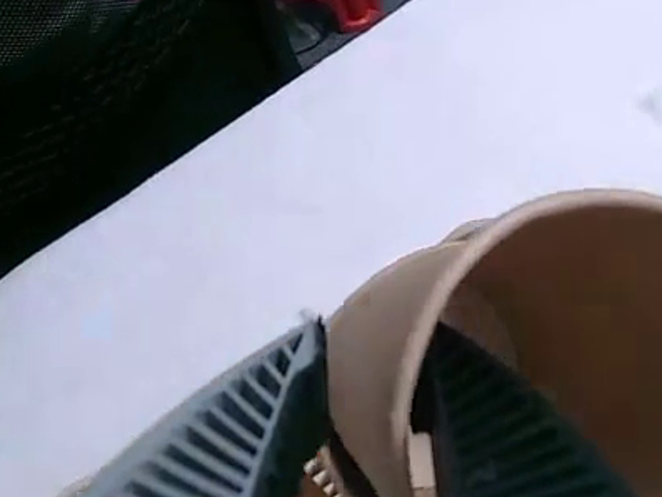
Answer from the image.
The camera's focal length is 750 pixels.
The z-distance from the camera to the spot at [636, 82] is 39.7 cm.
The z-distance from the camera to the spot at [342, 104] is 43.1 cm.
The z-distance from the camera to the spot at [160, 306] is 39.3 cm.
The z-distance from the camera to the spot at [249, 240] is 40.0 cm.
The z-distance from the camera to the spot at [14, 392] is 38.7 cm.
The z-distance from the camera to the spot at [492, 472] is 9.7 cm.
